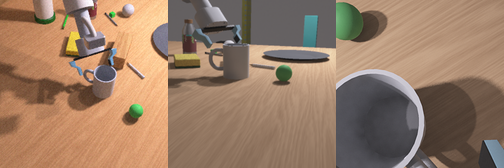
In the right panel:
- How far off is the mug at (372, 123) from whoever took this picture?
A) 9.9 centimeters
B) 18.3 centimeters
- B) 18.3 centimeters
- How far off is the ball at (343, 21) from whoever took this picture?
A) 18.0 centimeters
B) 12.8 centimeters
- A) 18.0 centimeters
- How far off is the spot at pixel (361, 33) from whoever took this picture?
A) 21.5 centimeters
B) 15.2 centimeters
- A) 21.5 centimeters
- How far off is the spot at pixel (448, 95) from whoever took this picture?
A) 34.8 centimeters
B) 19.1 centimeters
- B) 19.1 centimeters
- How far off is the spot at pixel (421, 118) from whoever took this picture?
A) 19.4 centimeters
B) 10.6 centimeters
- B) 10.6 centimeters
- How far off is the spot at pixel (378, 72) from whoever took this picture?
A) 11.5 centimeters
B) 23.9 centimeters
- A) 11.5 centimeters
